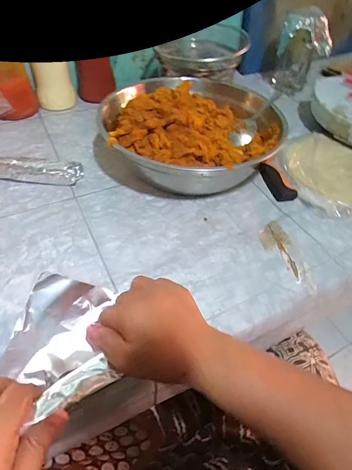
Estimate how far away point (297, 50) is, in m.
0.725
